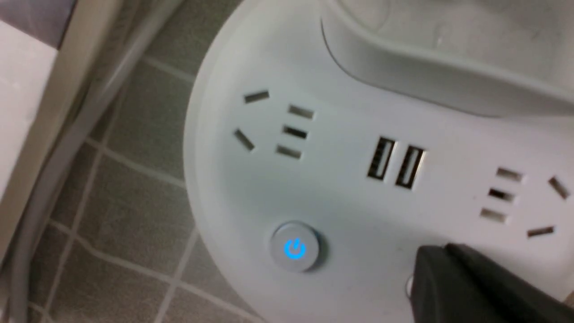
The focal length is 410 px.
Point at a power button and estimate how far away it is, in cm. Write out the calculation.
Position in the image: (293, 240)
Edge pixels: (295, 221), (295, 272)
Apparent size = 272 - 221 = 51 px
Actual size ~ 1.6 cm
Depth = focal length * actual size / apparent size = 410 * 1.6 / 51 = 12.9 cm
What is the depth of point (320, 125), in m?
0.120
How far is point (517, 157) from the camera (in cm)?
11.6
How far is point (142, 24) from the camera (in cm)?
14.4
